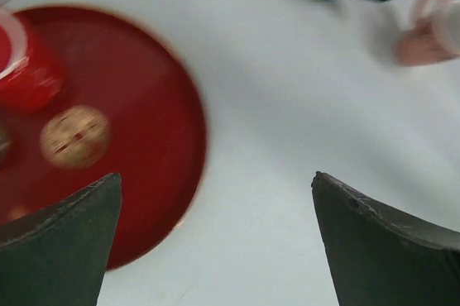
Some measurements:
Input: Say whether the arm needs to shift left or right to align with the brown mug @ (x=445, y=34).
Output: Right
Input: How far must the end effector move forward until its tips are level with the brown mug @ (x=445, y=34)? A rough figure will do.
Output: 30 centimetres
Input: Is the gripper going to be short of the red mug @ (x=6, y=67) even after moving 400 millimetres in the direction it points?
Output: No
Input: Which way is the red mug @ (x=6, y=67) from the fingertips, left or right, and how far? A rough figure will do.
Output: Left: 19 centimetres
